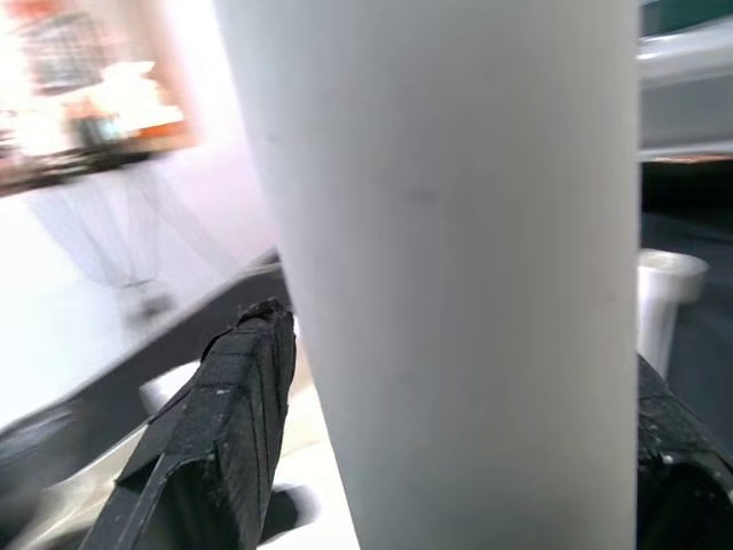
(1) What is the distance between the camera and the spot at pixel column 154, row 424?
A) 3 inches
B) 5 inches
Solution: A
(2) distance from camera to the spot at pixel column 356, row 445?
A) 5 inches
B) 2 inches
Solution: B
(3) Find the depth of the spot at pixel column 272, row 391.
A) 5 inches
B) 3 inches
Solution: B
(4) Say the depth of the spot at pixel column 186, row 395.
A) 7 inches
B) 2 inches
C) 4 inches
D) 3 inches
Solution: D
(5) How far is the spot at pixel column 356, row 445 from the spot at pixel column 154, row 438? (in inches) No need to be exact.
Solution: 1 inch
